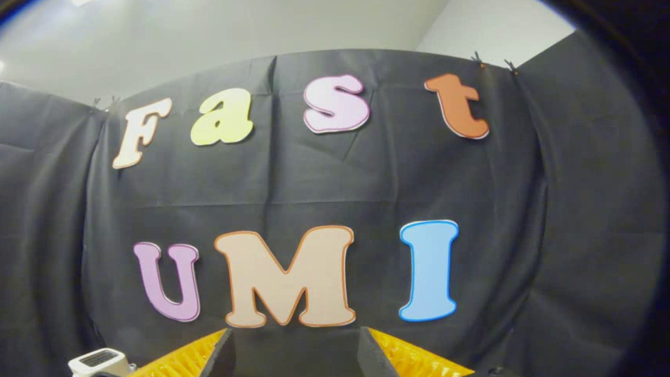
Question: Depth of the spot at (379, 244) from the viewer (cm)?
Answer: 63.0cm

Question: Is the spot at (261, 210) less than 40cm from the camera?
Answer: No

Question: Estimate the camera's range to the spot at (324, 231). Measure in cm.
Answer: 63.8cm

